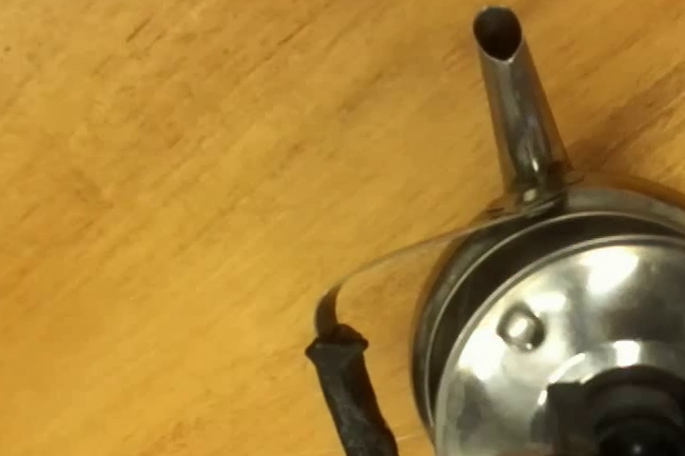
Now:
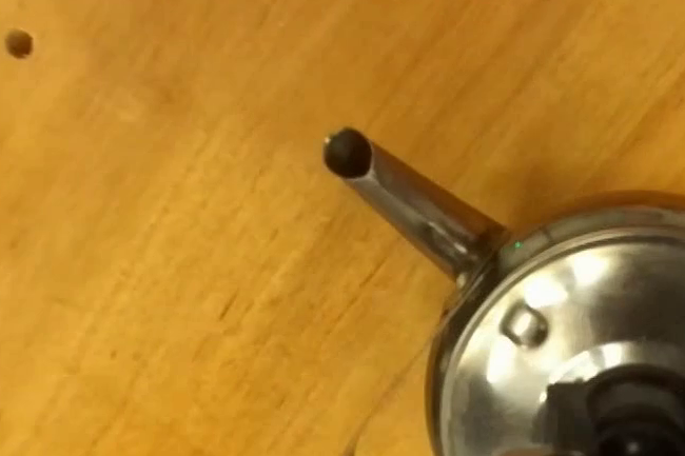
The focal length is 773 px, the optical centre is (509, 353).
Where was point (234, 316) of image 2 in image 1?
[144, 41]
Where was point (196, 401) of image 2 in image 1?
[88, 119]
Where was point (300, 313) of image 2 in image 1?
[213, 55]
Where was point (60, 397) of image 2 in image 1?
out of view
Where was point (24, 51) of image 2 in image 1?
out of view
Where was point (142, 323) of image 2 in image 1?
[46, 23]
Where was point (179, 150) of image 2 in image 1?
out of view
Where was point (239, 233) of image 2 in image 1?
out of view
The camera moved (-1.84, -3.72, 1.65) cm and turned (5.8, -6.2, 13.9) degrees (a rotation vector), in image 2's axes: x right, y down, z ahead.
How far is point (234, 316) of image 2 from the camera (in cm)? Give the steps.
Match in image 1: (144, 41)
Lens distortion: small
Without the rotation = (144, 41) rotated by (-5.8, 6.2, -13.9) degrees = (200, 219)
Parallax in y = 219 - 316 = -97 px
Pixels from centre = 219 - 353 = -134 px
Depth = (focal length × move down - pixels from centre × move ahead) / parallax = (773 × (-3.72) - (-134) × 1.65) / (-97) = (-2875.56 - (-221.1)) / (-97) = -2654.46 / (-97) = 27.4 cm
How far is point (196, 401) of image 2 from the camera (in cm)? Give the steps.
Match in image 1: (88, 119)
Lens distortion: small
Without the rotation = (88, 119) rotated by (-5.8, 6.2, -13.9) degrees = (166, 301)
Parallax in y = 301 - 401 = -100 px
Pixels from centre = 301 - 353 = -52 px
Depth = (focal length × move down - pixels from centre × move ahead) / parallax = (773 × (-3.72) - (-52) × 1.65) / (-100) = (-2875.56 - (-85.8)) / (-100) = -2789.76 / (-100) = 27.9 cm
